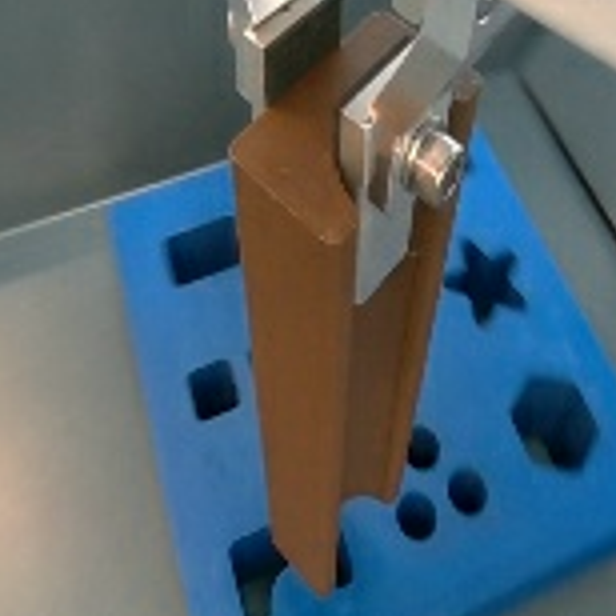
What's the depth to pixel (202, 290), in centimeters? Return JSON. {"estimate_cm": 33.9}
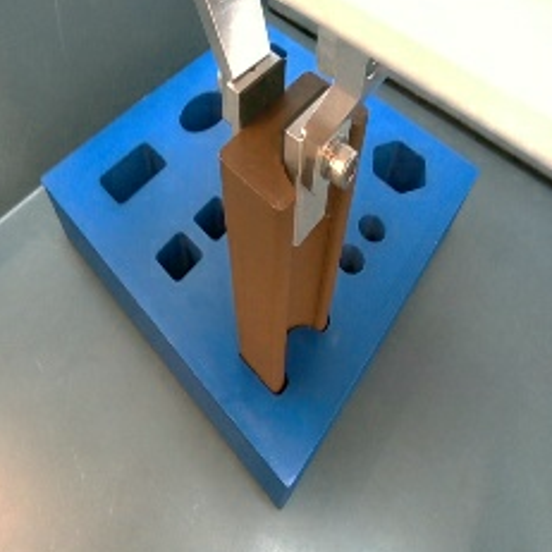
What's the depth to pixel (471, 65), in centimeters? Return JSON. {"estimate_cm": 6.7}
